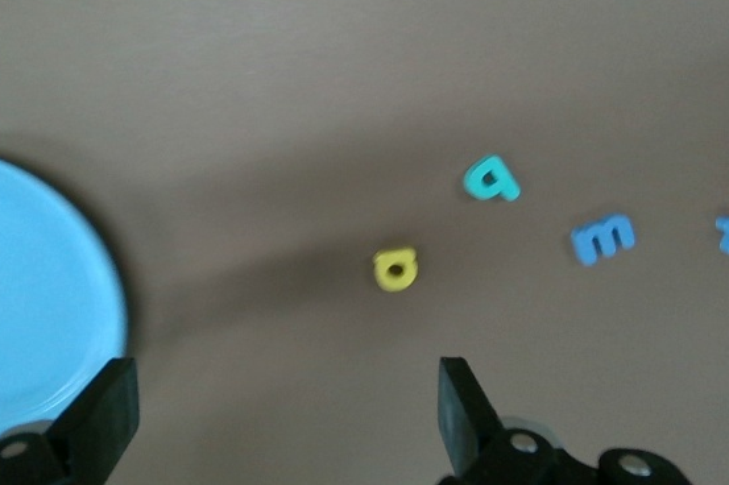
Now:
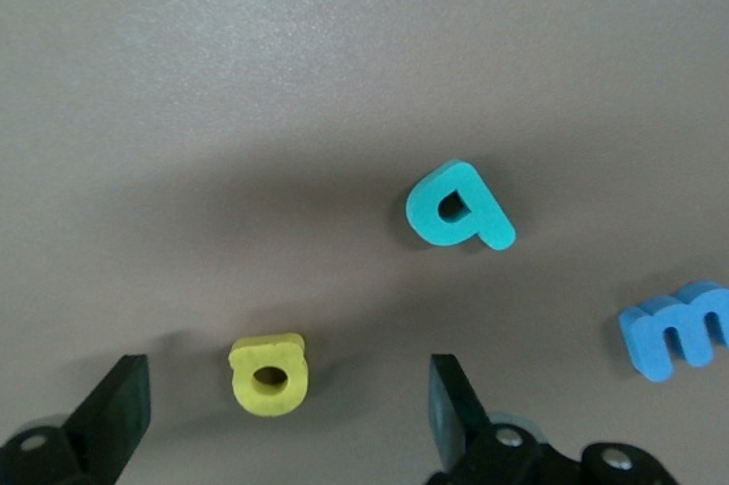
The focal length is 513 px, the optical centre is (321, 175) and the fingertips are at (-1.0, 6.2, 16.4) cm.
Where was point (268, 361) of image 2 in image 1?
[395, 262]
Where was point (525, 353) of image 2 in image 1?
[524, 254]
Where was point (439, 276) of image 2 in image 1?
[482, 215]
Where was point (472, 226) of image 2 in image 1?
[498, 188]
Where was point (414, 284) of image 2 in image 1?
[469, 220]
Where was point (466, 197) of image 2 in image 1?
[495, 173]
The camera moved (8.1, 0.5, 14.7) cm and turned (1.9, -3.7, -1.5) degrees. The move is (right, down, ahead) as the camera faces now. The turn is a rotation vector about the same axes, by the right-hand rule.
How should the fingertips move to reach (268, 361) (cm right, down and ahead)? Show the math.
In image 1: (395, 262)
Lens distortion: small
With the camera's turn undone = (395, 262) rotated by (-1.9, 3.7, 1.5) degrees = (427, 283)
Parallax in x = 427 - 268 = 159 px
Pixels from centre = 427 - 321 = 106 px
Depth = (focal length * move right - pixels from centre * move ahead) / parallax = (513 * 8.1 - 106 * 14.7) / 159 = (4155.3 - 1558.2) / 159 = 2597.1 / 159 = 16.3 cm
Right of the camera = (x - centre x) * depth / focal length = (268 - 321) * 16.3 / 513 = -1.7 cm
Down from the camera = (y - centre y) * depth / focal length = (361 - 175) * 16.3 / 513 = 5.9 cm
Offset = (right, down, depth) - fingertips = (-1.7, 5.9, 16.3) - (-1.0, 6.2, 16.4) = (-0.7, -0.3, -0.1) cm
Between the fingers? yes
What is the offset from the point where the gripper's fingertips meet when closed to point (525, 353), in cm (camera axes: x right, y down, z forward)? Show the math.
In image 1: (524, 254)
Lens distortion: small
With the camera's turn undone = (524, 254) rotated by (-1.9, 3.7, 1.5) degrees = (562, 280)
Parallax in y = 280 - 353 = -73 px
Pixels from centre = 280 - 175 = 105 px
Depth = (focal length * move down - pixels from centre * move ahead) / parallax = (513 * 0.5 - 105 * 14.7) / (-73) = (256.5 - 1543.5) / (-73) = -1287 / (-73) = 17.6 cm
Right of the camera = (x - centre x) * depth / focal length = (525 - 321) * 17.6 / 513 = 7.0 cm
Down from the camera = (y - centre y) * depth / focal length = (353 - 175) * 17.6 / 513 = 6.1 cm
Offset = (right, down, depth) - fingertips = (7.0, 6.1, 17.6) - (-1.0, 6.2, 16.4) = (8.0, -0.1, 1.2) cm
Between the fingers? no
